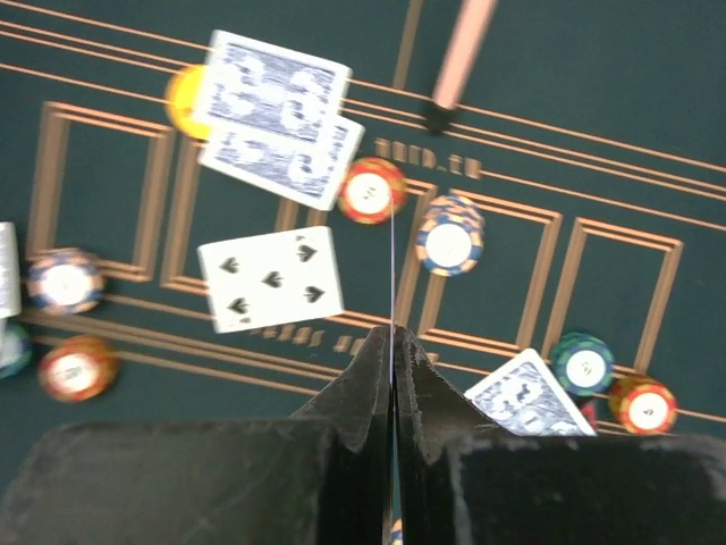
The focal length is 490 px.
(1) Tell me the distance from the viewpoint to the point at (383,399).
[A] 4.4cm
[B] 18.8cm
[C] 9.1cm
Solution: [C]
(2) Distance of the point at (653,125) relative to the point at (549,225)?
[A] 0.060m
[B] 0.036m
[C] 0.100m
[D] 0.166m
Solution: [C]
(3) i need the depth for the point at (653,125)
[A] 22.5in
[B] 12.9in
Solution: [B]
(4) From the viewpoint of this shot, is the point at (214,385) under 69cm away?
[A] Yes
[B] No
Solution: [A]
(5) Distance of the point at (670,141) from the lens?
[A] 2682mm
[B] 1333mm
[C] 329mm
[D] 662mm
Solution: [C]
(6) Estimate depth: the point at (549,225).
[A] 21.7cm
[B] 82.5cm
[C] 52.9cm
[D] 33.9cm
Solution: [D]
